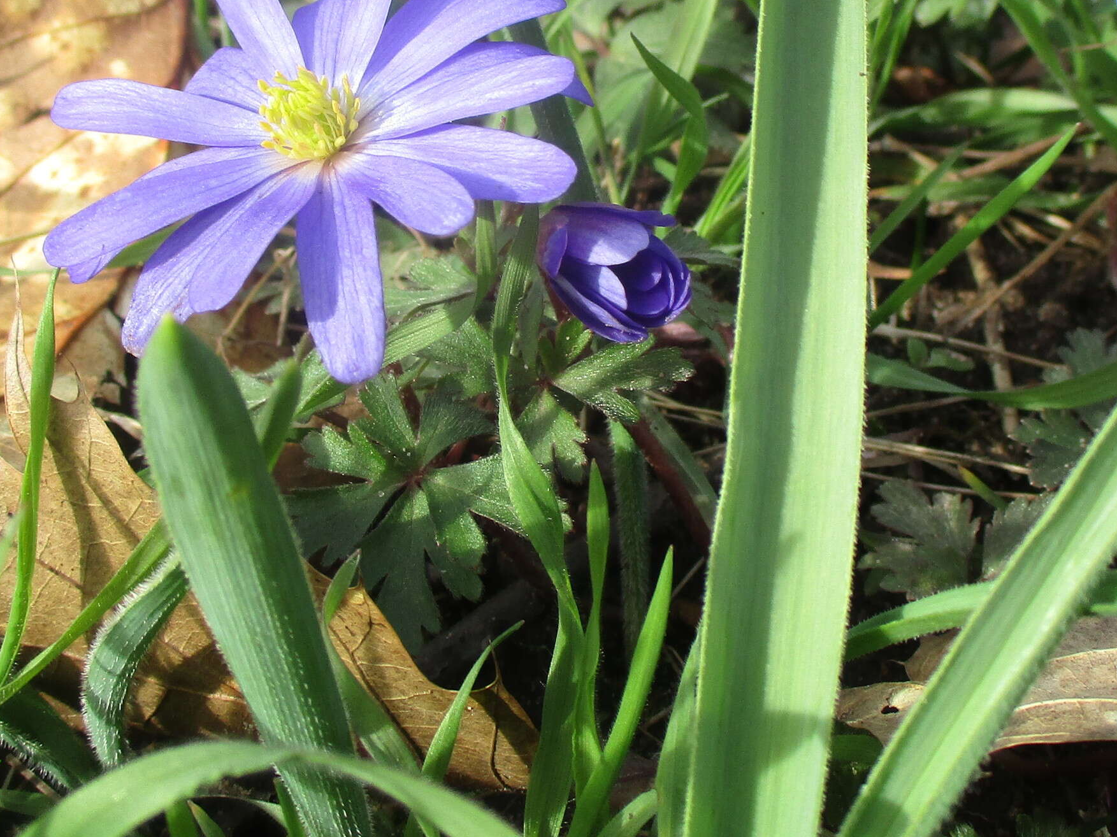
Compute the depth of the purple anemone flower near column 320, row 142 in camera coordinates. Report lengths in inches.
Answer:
Depth: 5.5 in.
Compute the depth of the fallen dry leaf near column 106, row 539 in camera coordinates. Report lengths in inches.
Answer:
Depth: 5.5 in.
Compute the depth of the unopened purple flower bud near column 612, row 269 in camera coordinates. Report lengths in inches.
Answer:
Depth: 5.2 in.
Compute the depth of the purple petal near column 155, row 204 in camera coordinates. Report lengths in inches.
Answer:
Depth: 5.1 in.
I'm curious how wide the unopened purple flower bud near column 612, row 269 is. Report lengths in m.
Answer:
About 0.010 m across.
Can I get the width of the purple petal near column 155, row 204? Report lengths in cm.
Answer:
Maybe 0.4 cm.
